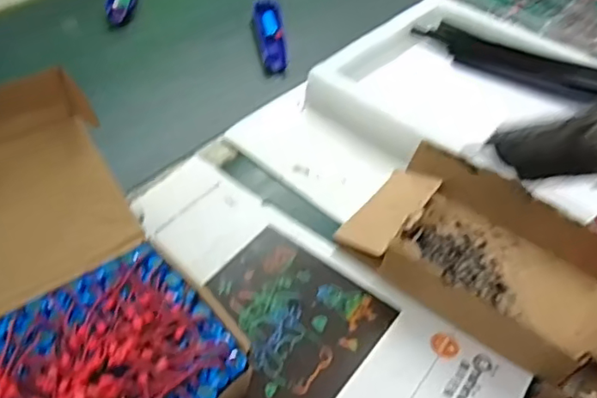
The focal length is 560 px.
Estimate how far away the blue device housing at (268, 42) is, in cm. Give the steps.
Endpoints: (264, 0), (275, 75)
Physical span: about 10.7 cm
Span in pixels = sqrt((275 - 264)^2 + (75 - 0)^2) = 76 px
Distance = focal length * physical span / span in pixels = 560 * 10.7 / 76 = 78.8 cm
